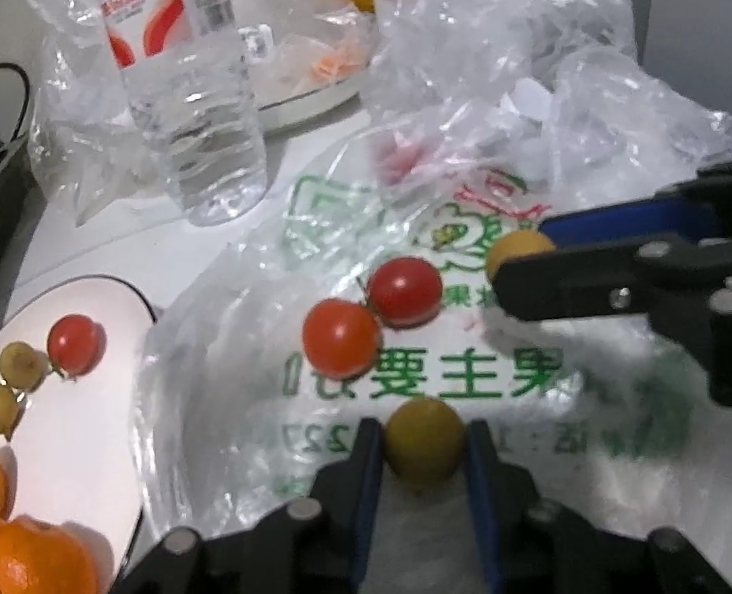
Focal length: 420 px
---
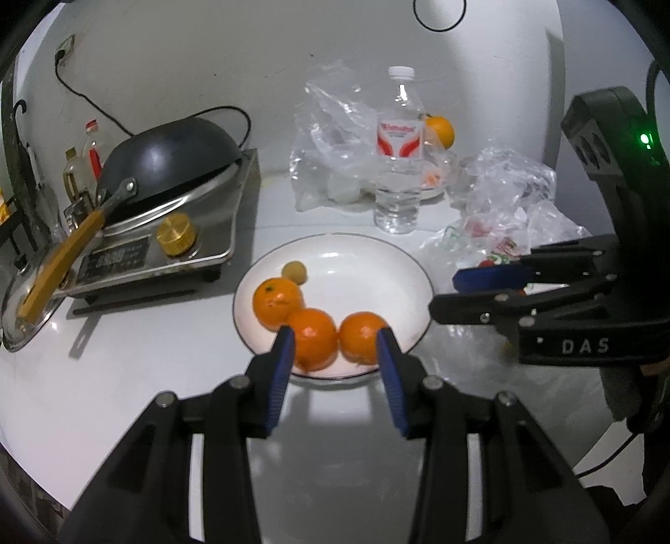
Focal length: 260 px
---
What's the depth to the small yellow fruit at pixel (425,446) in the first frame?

103 millimetres.

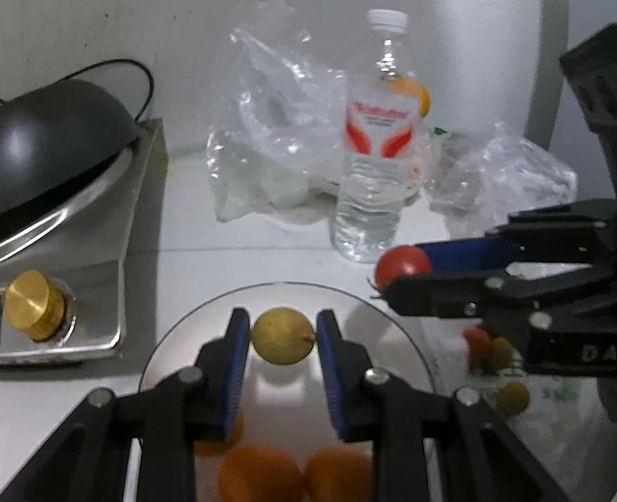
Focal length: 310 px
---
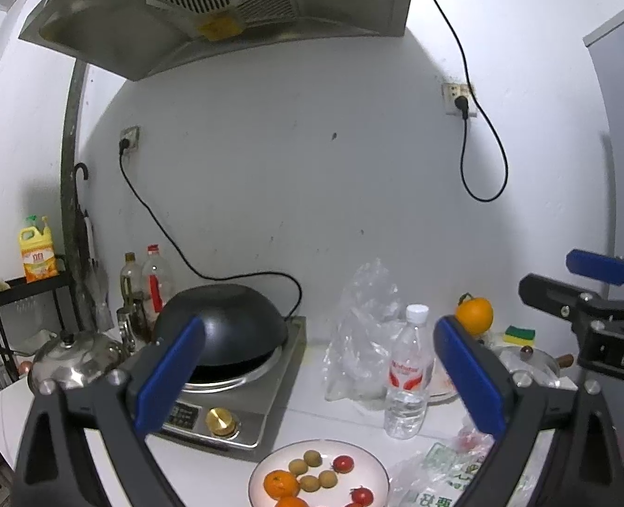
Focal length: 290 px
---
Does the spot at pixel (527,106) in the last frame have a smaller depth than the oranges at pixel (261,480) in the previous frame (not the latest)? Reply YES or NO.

NO.

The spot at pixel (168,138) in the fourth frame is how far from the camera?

729 millimetres.

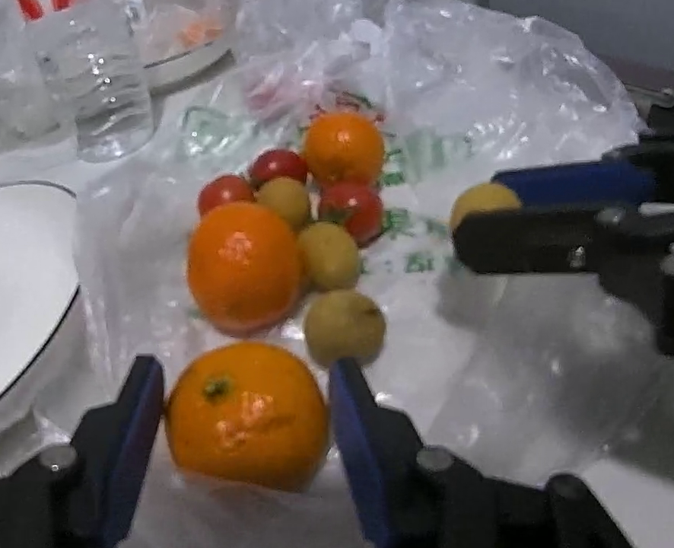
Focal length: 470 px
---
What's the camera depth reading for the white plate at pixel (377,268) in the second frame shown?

269 millimetres.

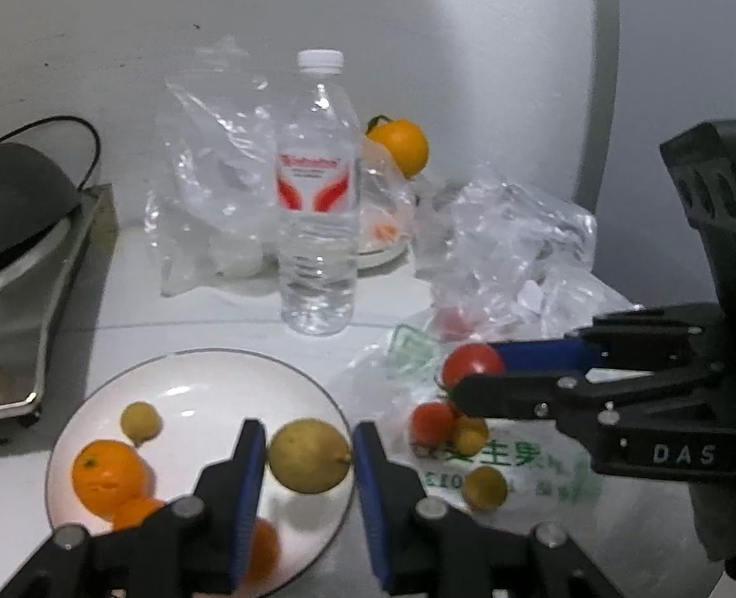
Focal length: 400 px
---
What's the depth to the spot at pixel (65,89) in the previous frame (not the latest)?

239 millimetres.

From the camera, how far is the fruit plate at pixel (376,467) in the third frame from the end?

297 millimetres.

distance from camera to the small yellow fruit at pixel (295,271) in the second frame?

250 millimetres.

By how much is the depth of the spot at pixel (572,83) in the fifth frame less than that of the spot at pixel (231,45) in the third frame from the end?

411 millimetres.

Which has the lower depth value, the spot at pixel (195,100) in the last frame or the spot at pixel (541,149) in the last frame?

The spot at pixel (195,100) in the last frame.

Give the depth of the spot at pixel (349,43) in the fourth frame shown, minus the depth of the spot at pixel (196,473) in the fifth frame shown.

498 millimetres.

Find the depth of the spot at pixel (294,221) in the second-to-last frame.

195 millimetres.

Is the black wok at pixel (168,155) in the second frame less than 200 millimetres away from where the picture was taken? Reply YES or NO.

NO.

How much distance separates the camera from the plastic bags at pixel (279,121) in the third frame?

262 millimetres.

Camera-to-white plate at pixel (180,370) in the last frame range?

241 millimetres.

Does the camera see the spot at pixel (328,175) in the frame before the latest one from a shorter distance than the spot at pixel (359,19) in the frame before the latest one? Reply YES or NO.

YES.

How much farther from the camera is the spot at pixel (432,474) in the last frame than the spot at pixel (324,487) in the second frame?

105 millimetres.

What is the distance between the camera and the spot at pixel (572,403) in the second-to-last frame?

138 millimetres.

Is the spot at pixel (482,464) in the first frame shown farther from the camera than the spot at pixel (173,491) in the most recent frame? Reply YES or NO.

NO.

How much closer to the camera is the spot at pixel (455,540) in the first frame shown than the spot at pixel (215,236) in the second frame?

126 millimetres.

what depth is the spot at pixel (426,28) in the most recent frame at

551 millimetres.

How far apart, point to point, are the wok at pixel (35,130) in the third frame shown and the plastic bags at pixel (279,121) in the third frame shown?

248 millimetres.

